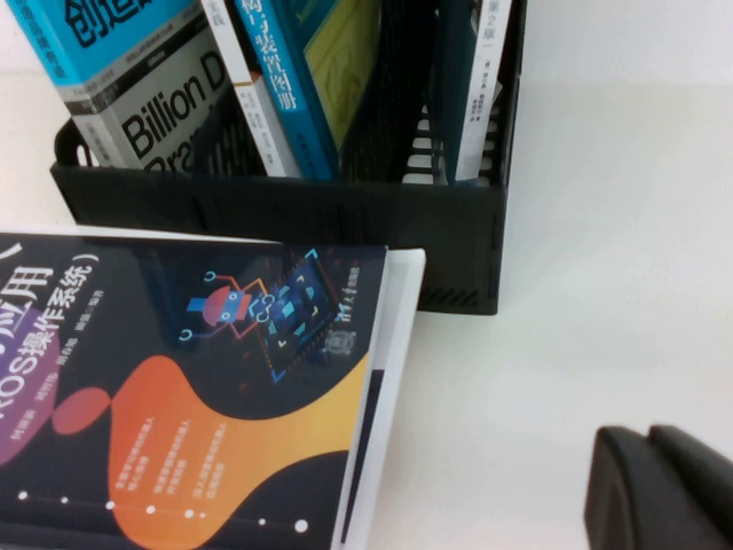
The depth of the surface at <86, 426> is 29.9 cm.
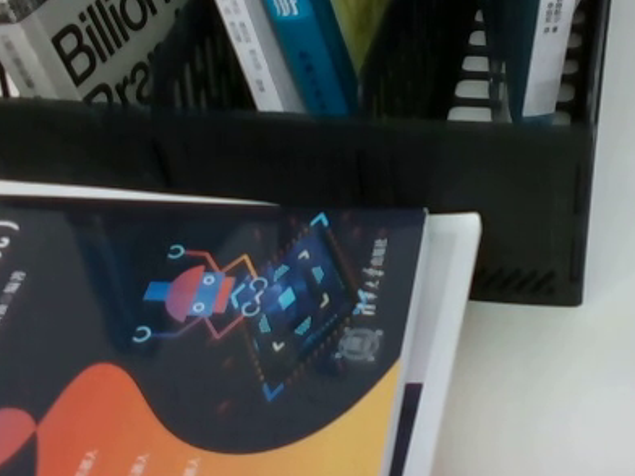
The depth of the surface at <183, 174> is 40.1 cm.
